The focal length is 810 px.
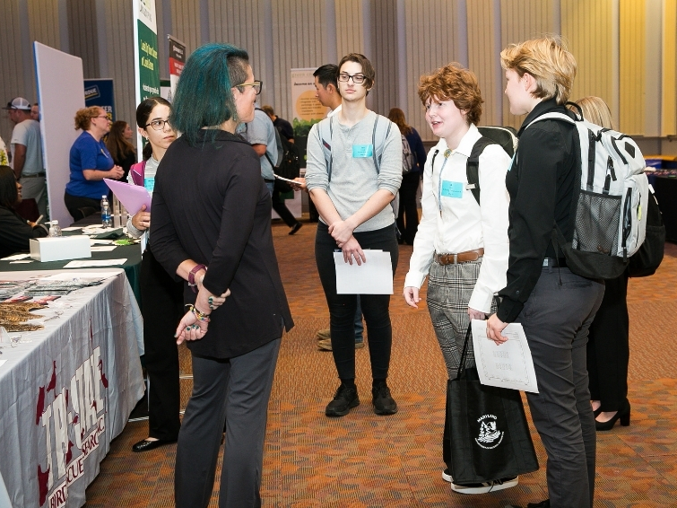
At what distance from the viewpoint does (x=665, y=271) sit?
705 centimetres

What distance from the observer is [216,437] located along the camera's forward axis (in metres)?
2.26

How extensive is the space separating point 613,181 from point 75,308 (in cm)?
180

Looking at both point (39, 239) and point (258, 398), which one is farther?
point (39, 239)

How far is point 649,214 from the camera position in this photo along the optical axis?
2782mm

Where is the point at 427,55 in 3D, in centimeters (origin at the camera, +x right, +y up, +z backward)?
(145, 324, -1331)

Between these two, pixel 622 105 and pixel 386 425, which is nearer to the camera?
pixel 386 425

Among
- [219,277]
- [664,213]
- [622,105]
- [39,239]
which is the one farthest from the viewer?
[622,105]

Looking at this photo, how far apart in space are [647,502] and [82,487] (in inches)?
73.8

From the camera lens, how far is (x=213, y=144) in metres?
2.05

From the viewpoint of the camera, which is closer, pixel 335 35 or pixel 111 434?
pixel 111 434

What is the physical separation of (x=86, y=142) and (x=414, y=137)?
3.72 m

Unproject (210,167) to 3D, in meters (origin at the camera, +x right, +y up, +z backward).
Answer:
(-0.32, 0.22, -2.04)

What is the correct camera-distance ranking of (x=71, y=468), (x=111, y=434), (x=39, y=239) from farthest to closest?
(x=39, y=239)
(x=111, y=434)
(x=71, y=468)

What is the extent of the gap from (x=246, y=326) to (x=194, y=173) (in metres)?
0.41

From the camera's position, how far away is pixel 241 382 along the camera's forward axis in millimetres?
2151

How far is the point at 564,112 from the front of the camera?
6.96 ft

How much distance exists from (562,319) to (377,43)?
37.9 feet

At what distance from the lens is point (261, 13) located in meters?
13.0

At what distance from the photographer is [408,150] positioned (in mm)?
8621

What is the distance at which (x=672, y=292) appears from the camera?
6167mm

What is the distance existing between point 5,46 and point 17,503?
1206cm

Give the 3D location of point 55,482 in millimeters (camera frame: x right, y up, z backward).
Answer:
(-849, -684, -2429)
